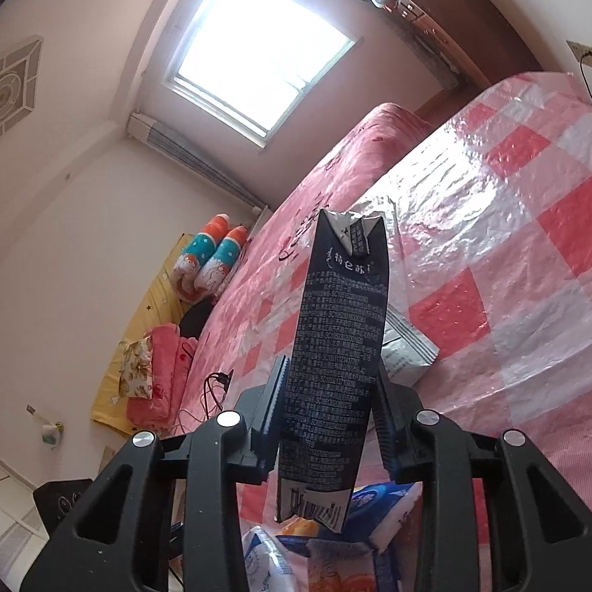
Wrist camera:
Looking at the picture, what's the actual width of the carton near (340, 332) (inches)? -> roughly 1.3 in
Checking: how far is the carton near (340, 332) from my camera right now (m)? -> 0.104 m, roughly.
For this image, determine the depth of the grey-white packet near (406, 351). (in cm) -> Maybe 17.8 cm.
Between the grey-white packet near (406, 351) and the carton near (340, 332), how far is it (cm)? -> Looks like 8.9 cm.
